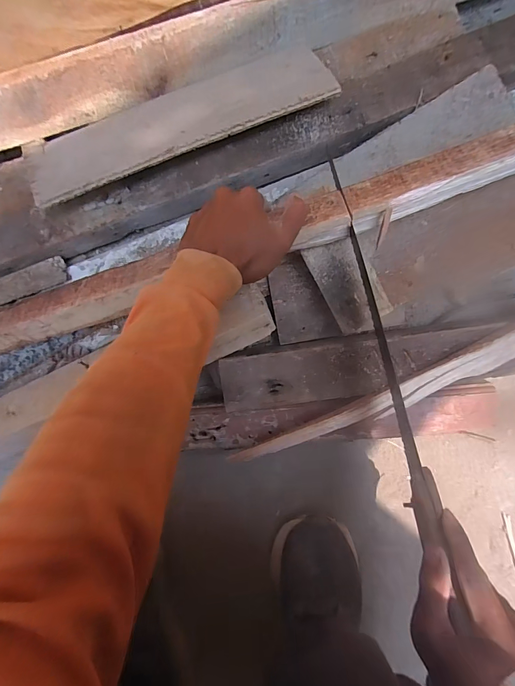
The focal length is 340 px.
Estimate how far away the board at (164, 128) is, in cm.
37.4
